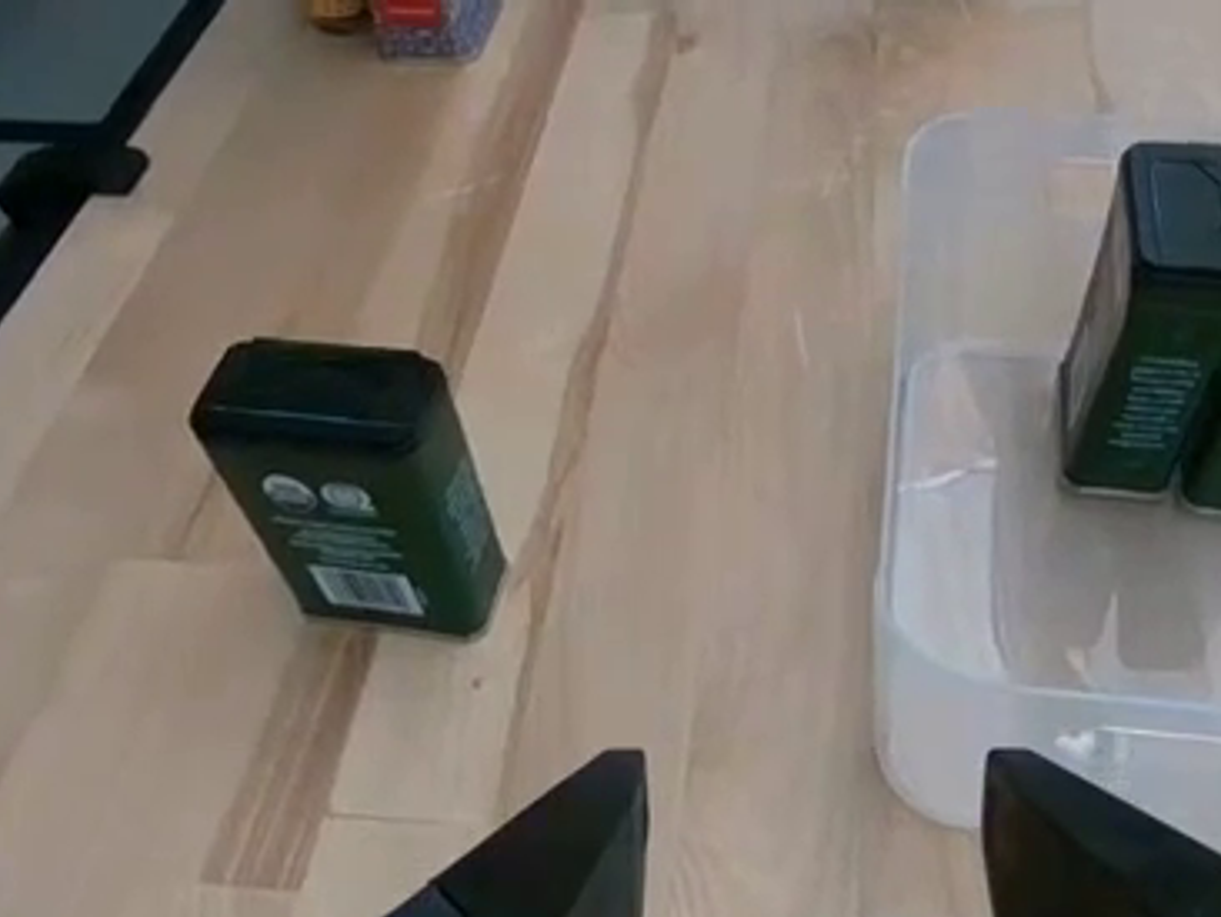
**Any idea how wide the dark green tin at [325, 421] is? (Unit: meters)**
approximately 0.060 m

